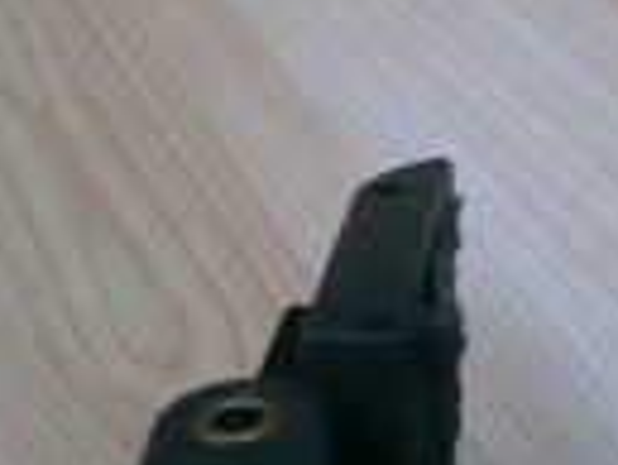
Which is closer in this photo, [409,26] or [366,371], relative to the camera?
[366,371]

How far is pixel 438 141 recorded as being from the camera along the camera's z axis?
0.569ft

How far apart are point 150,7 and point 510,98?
0.225 feet

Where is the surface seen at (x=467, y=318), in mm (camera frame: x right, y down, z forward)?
(24, 13, 155)

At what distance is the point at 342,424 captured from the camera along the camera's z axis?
7.5cm

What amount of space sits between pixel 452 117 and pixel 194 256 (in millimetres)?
48

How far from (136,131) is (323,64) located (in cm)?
3.3

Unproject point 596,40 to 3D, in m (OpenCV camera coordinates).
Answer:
(0.052, -0.034, 0.181)

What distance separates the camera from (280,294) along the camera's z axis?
162mm

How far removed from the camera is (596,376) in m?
0.147

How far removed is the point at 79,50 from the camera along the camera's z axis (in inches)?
7.62

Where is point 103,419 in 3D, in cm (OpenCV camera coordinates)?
(-2.8, 2.6, 15.5)

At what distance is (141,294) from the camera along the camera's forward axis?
0.165 metres

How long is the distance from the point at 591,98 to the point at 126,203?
3.10 inches

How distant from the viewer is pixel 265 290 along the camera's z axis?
162mm

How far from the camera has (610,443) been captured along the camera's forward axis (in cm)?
14.2

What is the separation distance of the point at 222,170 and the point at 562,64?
0.061 metres

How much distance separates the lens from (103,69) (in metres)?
0.190

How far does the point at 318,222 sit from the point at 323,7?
47 millimetres
